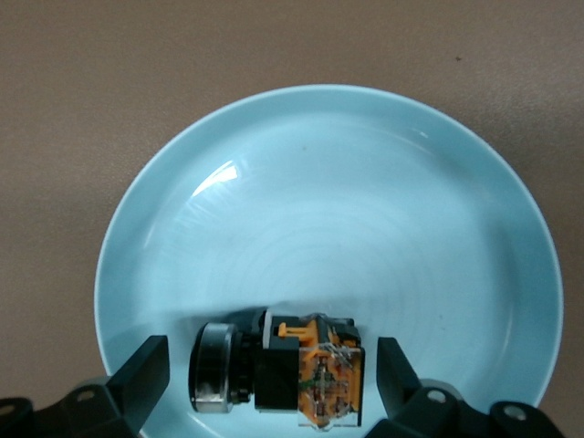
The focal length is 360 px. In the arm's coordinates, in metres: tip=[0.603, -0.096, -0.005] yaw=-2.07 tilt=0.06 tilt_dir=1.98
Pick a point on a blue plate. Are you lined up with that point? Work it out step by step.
Blue plate: pixel (365, 210)
Going straight down, the gripper lands at: (272, 356)
Offset right in the image ~ 0.041 m
Offset up in the image ~ 0.068 m
Image right, in the arm's axes = (cos(yaw), sin(yaw)) = (cos(-2.07), sin(-2.07)) = (-0.479, -0.878)
Image up, in the arm's axes = (-sin(yaw), cos(yaw)) = (0.878, -0.479)
Move = offset right * image right + offset up * image up = 0.041 * (-0.479, -0.878) + 0.068 * (0.878, -0.479) = (0.040, -0.069) m
New position = tip + move = (0.603, -0.096) + (0.040, -0.069) = (0.643, -0.165) m
Distance to move = sqrt(0.040**2 + (-0.069)**2) = 0.080 m
Lined up (within 0.02 m)? 0.080 >= 0.02, so no
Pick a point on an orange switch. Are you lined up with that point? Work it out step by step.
Orange switch: pixel (310, 374)
Going straight down, the gripper lands at: (272, 356)
Offset right in the image ~ 0.019 m
Offset up in the image ~ 0.008 m, after correcting for the viewing angle (in raw pixels, the point is below the landing spot)
Image right, in the arm's axes = (cos(yaw), sin(yaw)) = (cos(-2.07), sin(-2.07)) = (-0.479, -0.878)
Image up, in the arm's axes = (-sin(yaw), cos(yaw)) = (0.878, -0.479)
Move = offset right * image right + offset up * image up = 0.019 * (-0.479, -0.878) + 0.008 * (0.878, -0.479) = (-0.002, -0.021) m
New position = tip + move = (0.603, -0.096) + (-0.002, -0.021) = (0.601, -0.117) m
Distance to move = sqrt((-0.002)**2 + (-0.021)**2) = 0.021 m
Lined up (within 0.02 m)? 0.021 >= 0.02, so no
